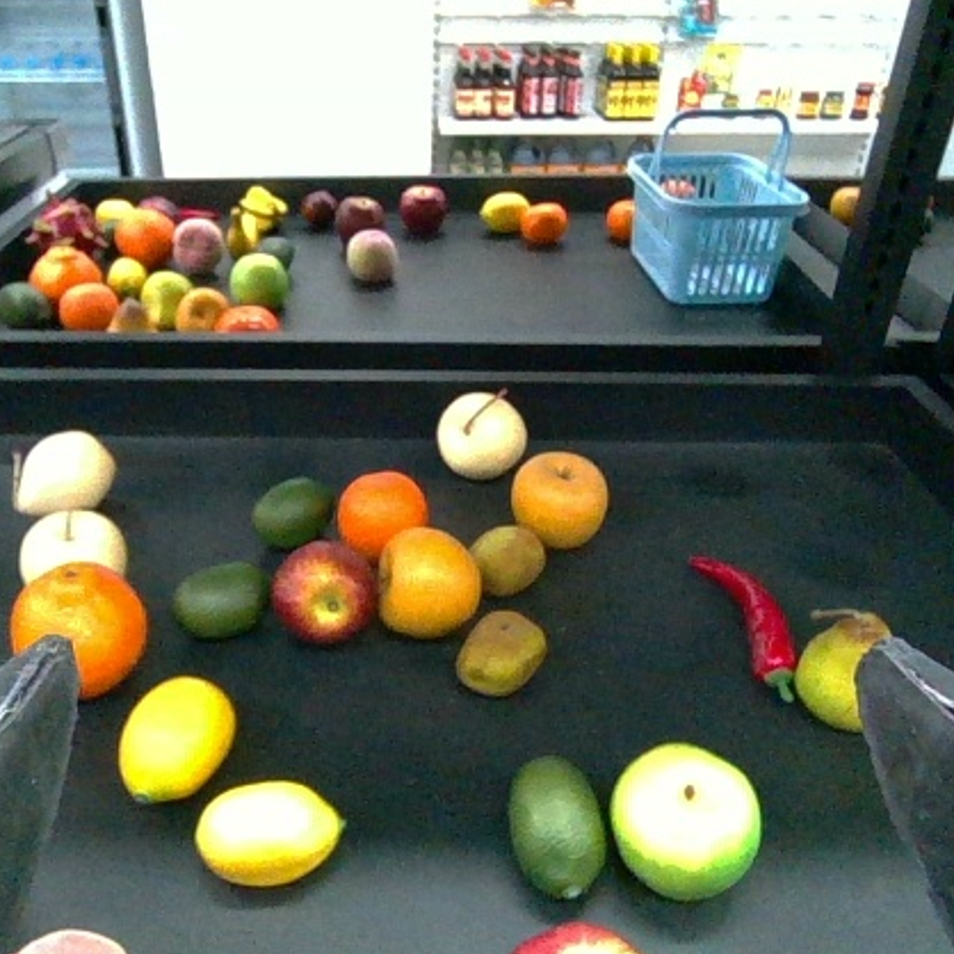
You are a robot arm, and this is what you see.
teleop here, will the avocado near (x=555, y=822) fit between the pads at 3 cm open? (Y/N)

N

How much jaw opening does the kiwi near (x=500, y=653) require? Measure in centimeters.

5.6 cm

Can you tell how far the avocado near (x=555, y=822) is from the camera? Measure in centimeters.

53.1 cm

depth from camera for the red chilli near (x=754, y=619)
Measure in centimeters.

71.8 cm

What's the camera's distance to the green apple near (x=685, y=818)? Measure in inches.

20.4 in

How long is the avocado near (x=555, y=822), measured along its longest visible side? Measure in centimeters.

8.3 cm

